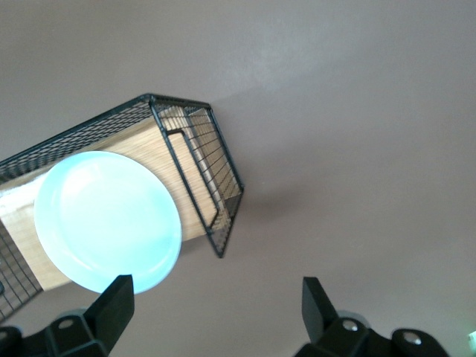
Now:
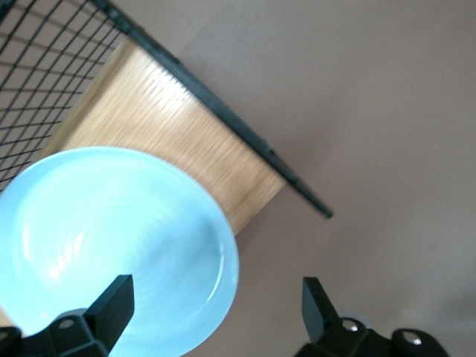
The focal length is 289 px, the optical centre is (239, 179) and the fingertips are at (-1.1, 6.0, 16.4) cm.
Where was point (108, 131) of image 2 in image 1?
[140, 149]
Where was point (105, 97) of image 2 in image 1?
[148, 131]
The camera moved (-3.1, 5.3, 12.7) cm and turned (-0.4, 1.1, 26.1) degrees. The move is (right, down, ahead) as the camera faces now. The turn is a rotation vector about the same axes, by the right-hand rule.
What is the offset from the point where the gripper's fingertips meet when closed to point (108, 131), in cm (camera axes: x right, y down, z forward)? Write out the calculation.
Same point in image 1: (140, 149)
Lens distortion: small
Corrected for the turn = (140, 149) rotated by (0.4, -1.1, -26.1) degrees = (130, 195)
Parallax in y = 195 − 131 = 64 px
Pixels from centre = 195 − 179 = 16 px
Depth = (focal length × move down − pixels from centre × move ahead) / parallax = (289 × 5.3 − 16 × 12.7) / 64 = (1531.7 − 203.2) / 64 = 1328.5 / 64 = 20.8 cm
Right of the camera ≈ -9.6 cm
Down from the camera ≈ -3.5 cm
From the fingertips = (right, down, depth) − fingertips = (-9.6, -3.5, 20.8) − (-1.1, 6.0, 16.4) = (-8.5, -9.5, 4.4) cm
Is that point where the fingertips would close? no
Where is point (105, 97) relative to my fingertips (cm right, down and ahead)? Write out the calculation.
Same point in image 1: (148, 131)
Lens distortion: small
Corrected for the turn = (148, 131) rotated by (0.4, -1.1, -26.1) degrees = (130, 175)
Parallax in y = 175 − 97 = 78 px
Pixels from centre = 175 − 179 = -4 px
Depth = (focal length × move down − pixels from centre × move ahead) / parallax = (289 × 5.3 − (-4) × 12.7) / 78 = (1531.7 − (-50.8)) / 78 = 1582.5 / 78 = 20.3 cm
Right of the camera ≈ -9.5 cm
Down from the camera ≈ -5.9 cm
From the fingertips = (right, down, depth) − fingertips = (-9.5, -5.9, 20.3) − (-1.1, 6.0, 16.4) = (-8.4, -11.9, 3.9) cm
Is that point where the fingertips would close? no
